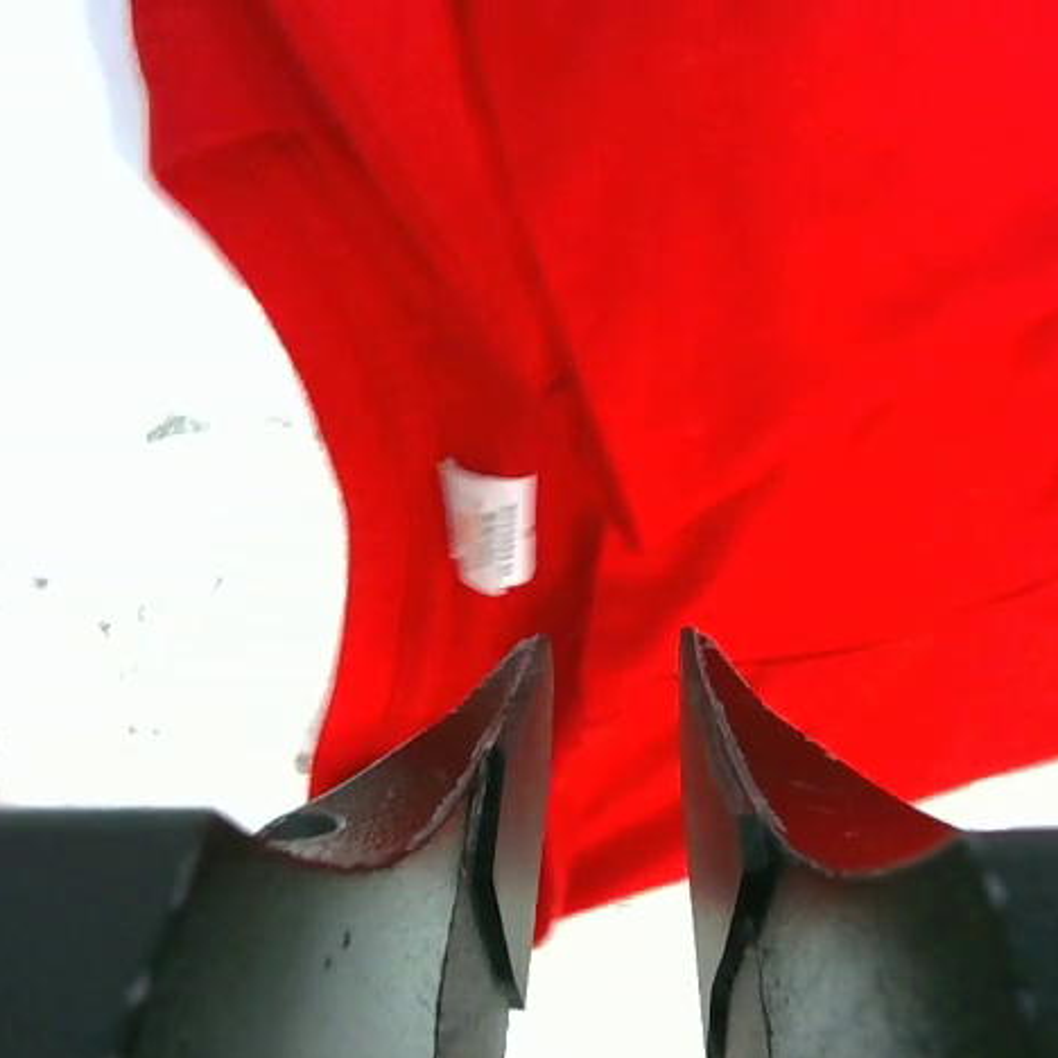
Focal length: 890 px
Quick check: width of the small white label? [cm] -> 1.9 cm
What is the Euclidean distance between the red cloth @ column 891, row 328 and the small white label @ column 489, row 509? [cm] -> 10.2 cm
